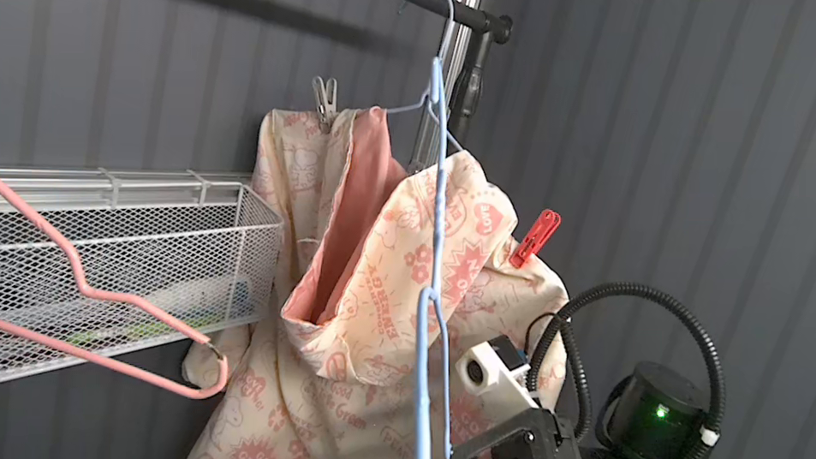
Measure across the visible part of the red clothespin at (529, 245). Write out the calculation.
True size: about 5.7 cm
Endpoints: (514, 266), (556, 212)
Size in the image = sqrt((556 - 514)^2 + (266 - 212)^2) = 68 px
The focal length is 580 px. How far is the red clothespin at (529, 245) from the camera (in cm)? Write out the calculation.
Distance from the camera = focal length * true size / size in the image = 580 * 5.7 / 68 = 48.6 cm
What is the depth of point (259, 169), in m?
0.66
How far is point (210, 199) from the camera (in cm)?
65.1
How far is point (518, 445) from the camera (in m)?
0.40
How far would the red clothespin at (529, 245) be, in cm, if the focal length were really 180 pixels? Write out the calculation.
Distance from the camera = focal length * true size / size in the image = 180 * 5.7 / 68 = 15.1 cm
